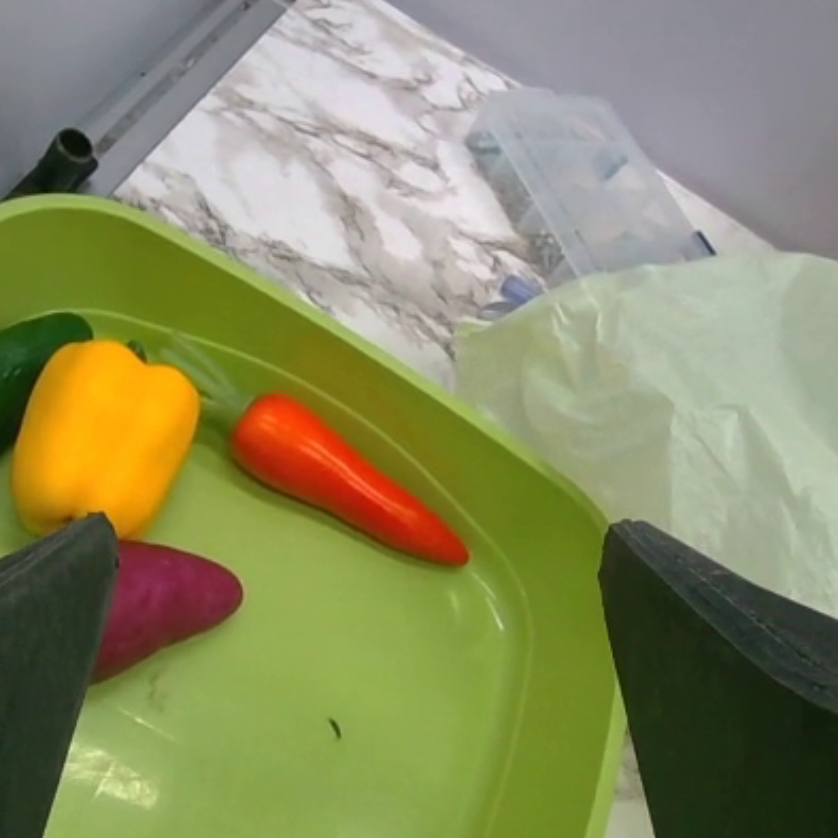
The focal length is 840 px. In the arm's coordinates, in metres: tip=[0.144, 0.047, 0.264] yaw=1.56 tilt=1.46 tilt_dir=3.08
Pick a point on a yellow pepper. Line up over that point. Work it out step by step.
Yellow pepper: pixel (109, 422)
Going straight down, the gripper lands at: (145, 789)
Offset right in the picture ≈ -0.045 m
Offset up in the picture ≈ 0.129 m
Picture right, in the arm's axes = (cos(yaw), sin(yaw)) = (cos(1.56), sin(1.56)) = (0.011, 1.000)
Picture up, in the arm's axes = (-sin(yaw), cos(yaw)) = (-1.000, 0.011)
Move = offset right × picture right + offset up × picture up = -0.045 × (0.011, 1.000) + 0.129 × (-1.000, 0.011) = (-0.129, -0.044) m
Goal = tip + move = (0.144, 0.047) + (-0.129, -0.044) = (0.015, 0.003) m
Length of the move = √((-0.129)² + (-0.044)²) = 0.136 m
Lined up already (within 0.02 m)? 0.136 ≥ 0.02, so no
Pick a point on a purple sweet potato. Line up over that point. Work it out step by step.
Purple sweet potato: pixel (171, 596)
Going straight down, the gripper lands at: (145, 789)
Offset right in the picture ≈ -0.006 m (measured parallel to the ground, though from here the point appears right of the landing spot)
Offset up in the picture ≈ 0.069 m
Picture right, in the arm's axes = (cos(yaw), sin(yaw)) = (cos(1.56), sin(1.56)) = (0.011, 1.000)
Picture up, in the arm's axes = (-sin(yaw), cos(yaw)) = (-1.000, 0.011)
Move = offset right × picture right + offset up × picture up = -0.006 × (0.011, 1.000) + 0.069 × (-1.000, 0.011) = (-0.069, -0.005) m
Goal = tip + move = (0.144, 0.047) + (-0.069, -0.005) = (0.075, 0.042) m
Length of the move = √((-0.069)² + (-0.005)²) = 0.069 m
Lined up already (within 0.02 m)? 0.069 ≥ 0.02, so no
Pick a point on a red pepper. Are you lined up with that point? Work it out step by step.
Red pepper: pixel (286, 447)
Going straight down, the gripper lands at: (145, 789)
Offset right in the picture ≈ 0.039 m
Offset up in the picture ≈ 0.156 m
Picture right, in the arm's axes = (cos(yaw), sin(yaw)) = (cos(1.56), sin(1.56)) = (0.011, 1.000)
Picture up, in the arm's axes = (-sin(yaw), cos(yaw)) = (-1.000, 0.011)
Move = offset right × picture right + offset up × picture up = 0.039 × (0.011, 1.000) + 0.156 × (-1.000, 0.011) = (-0.156, 0.041) m
Goal = tip + move = (0.144, 0.047) + (-0.156, 0.041) = (-0.012, 0.088) m
Length of the move = √((-0.156)² + 0.041²) = 0.161 m
Lined up (within 0.02 m)? 0.161 ≥ 0.02, so no
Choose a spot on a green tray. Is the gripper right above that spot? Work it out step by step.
Green tray: pixel (379, 756)
Going straight down, the gripper lands at: (145, 789)
Offset right in the picture ≈ 0.105 m
Offset up in the picture ≈ 0.022 m
Picture right, in the arm's axes = (cos(yaw), sin(yaw)) = (cos(1.56), sin(1.56)) = (0.011, 1.000)
Picture up, in the arm's axes = (-sin(yaw), cos(yaw)) = (-1.000, 0.011)
Move = offset right × picture right + offset up × picture up = 0.105 × (0.011, 1.000) + 0.022 × (-1.000, 0.011) = (-0.021, 0.105) m
Goal = tip + move = (0.144, 0.047) + (-0.021, 0.105) = (0.123, 0.152) m
Length of the move = √((-0.021)² + 0.105²) = 0.107 m
Lined up (within 0.02 m)? 0.107 ≥ 0.02, so no
